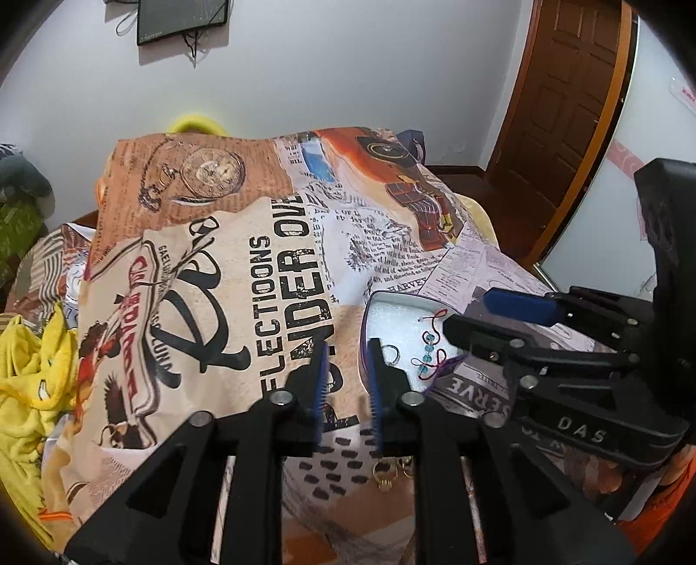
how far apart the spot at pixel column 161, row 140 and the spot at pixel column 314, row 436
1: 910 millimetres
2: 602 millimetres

2: 602 millimetres

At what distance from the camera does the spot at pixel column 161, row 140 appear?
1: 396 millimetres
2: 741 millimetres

1: 396 millimetres

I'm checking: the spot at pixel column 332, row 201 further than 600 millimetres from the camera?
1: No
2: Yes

1: No

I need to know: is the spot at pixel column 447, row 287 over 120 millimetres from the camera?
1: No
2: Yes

2: Yes

